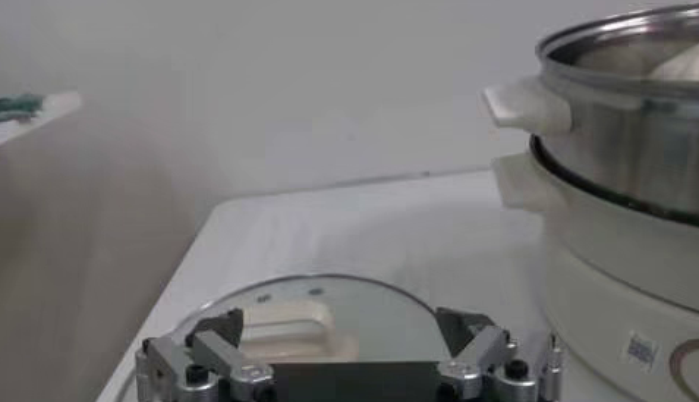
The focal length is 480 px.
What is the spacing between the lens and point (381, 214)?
63.6cm

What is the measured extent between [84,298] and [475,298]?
71.3cm

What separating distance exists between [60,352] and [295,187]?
0.592 meters

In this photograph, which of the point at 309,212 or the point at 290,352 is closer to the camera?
the point at 290,352

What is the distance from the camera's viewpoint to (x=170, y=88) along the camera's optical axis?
2.227 ft

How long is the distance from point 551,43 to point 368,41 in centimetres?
30.6

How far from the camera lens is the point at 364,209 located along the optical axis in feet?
2.168

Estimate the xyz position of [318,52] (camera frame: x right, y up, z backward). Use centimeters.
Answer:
(-4.3, 20.3, -65.6)

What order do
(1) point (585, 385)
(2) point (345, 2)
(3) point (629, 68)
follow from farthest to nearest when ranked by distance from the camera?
(2) point (345, 2) → (3) point (629, 68) → (1) point (585, 385)

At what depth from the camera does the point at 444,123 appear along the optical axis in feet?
2.297

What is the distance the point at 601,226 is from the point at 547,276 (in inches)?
4.17

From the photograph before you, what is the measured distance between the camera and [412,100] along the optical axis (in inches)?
26.98

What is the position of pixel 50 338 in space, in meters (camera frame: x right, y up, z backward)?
(-0.574, -0.263, -0.879)

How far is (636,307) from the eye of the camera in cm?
30.5

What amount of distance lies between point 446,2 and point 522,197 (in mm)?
379

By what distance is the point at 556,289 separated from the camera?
1.250ft

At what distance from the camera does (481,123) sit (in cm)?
69.9

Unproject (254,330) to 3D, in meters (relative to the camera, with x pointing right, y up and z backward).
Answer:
(-0.075, -0.101, -0.372)

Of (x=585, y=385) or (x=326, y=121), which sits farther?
(x=326, y=121)

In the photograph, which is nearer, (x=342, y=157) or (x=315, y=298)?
(x=315, y=298)

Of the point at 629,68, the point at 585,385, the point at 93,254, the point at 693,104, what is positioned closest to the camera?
the point at 693,104

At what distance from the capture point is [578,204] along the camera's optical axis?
1.037 feet

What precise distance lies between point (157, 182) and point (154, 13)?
251 millimetres
